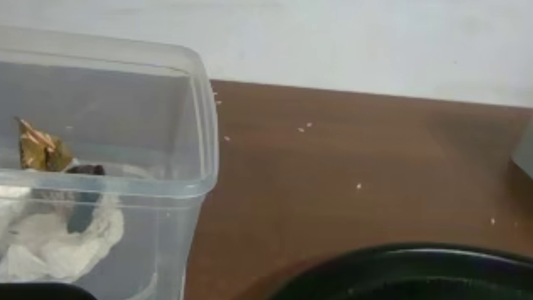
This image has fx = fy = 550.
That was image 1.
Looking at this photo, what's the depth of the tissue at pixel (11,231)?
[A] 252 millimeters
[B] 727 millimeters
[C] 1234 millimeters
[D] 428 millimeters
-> A
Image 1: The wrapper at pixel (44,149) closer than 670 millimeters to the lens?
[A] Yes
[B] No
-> A
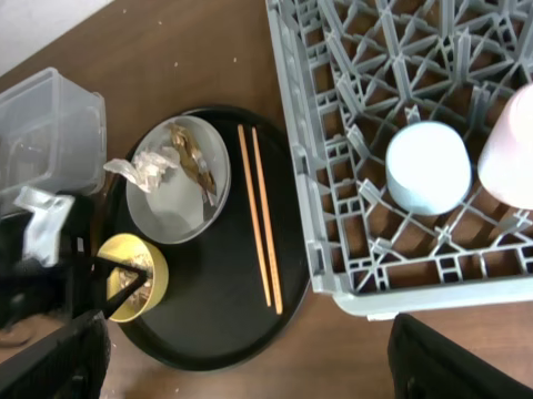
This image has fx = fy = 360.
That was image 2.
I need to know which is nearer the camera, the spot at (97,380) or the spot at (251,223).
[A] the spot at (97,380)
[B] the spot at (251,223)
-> A
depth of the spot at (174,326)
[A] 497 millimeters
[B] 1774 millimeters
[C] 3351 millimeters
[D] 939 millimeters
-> A
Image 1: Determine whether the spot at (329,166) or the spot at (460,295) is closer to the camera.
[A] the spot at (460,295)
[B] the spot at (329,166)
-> A
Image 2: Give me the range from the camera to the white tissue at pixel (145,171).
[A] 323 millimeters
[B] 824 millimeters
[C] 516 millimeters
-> C
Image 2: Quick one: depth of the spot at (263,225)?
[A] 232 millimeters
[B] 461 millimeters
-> B
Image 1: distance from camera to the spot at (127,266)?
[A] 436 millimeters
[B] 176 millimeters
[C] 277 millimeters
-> C
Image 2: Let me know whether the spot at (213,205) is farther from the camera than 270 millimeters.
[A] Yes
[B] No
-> A
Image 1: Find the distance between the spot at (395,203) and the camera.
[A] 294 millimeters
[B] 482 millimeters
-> B
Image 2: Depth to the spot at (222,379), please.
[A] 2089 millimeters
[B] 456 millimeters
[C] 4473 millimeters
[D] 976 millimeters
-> B
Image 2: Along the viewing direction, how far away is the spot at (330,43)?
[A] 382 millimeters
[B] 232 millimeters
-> A
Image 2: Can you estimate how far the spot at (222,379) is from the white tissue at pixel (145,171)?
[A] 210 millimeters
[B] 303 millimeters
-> B
